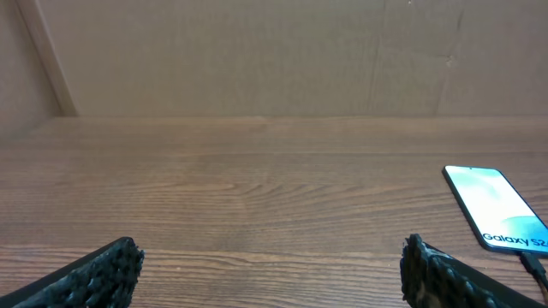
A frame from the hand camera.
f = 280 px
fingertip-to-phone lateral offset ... Right: 0.265m.
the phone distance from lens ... 0.311m.
